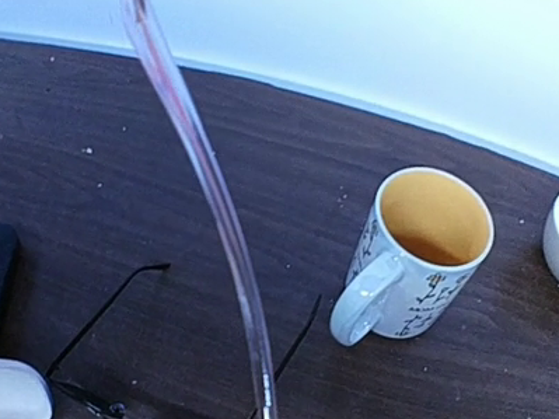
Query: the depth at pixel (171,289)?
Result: 397 mm
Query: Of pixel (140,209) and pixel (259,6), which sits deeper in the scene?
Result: pixel (259,6)
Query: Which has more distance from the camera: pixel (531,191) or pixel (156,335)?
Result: pixel (531,191)
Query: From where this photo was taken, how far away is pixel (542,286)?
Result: 425 mm
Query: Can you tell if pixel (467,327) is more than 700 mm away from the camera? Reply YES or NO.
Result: NO
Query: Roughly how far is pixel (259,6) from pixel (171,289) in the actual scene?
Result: 344 mm
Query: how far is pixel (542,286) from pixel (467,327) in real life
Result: 107 mm
